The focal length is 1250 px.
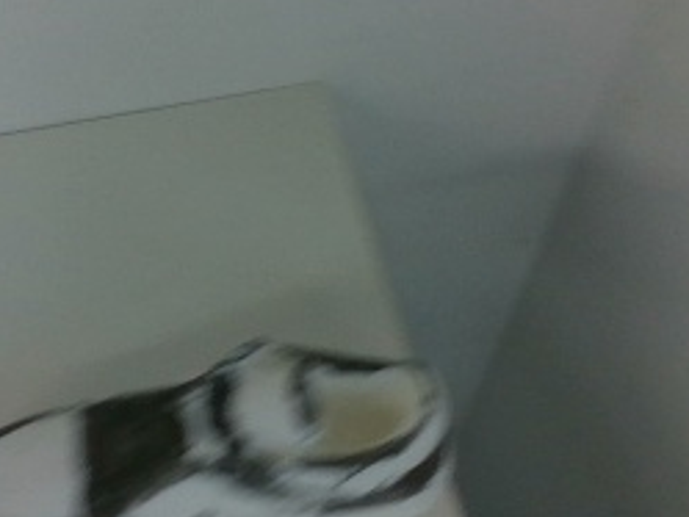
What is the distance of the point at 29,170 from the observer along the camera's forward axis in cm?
49.8

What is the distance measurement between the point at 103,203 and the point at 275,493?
0.163 meters

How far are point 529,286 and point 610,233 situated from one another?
0.107 metres

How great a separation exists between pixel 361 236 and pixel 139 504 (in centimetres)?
16.0

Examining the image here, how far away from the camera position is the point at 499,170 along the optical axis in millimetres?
629

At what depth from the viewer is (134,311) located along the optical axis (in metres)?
0.468

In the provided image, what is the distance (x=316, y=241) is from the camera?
49.1 centimetres

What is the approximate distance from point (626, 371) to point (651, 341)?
0.033 metres

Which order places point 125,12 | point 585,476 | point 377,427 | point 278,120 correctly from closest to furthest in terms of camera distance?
point 377,427 < point 125,12 < point 278,120 < point 585,476

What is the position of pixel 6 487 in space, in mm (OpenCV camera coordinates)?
(-106, 72, 388)

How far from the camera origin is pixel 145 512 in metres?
0.378

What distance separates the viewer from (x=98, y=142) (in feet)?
1.665

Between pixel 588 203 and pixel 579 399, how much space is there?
0.111m

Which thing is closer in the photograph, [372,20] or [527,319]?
[372,20]

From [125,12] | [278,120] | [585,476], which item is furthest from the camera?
[585,476]

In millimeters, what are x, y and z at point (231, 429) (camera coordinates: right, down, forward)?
(-34, 52, 375)

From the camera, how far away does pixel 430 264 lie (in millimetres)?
693

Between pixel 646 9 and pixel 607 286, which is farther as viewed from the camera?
pixel 607 286

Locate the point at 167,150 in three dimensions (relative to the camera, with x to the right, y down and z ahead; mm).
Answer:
(-72, -44, 508)

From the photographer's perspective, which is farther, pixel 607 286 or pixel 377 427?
pixel 607 286

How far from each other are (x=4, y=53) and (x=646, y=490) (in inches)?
14.47

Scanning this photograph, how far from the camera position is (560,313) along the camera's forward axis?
26.23 inches

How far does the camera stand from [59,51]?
0.467m
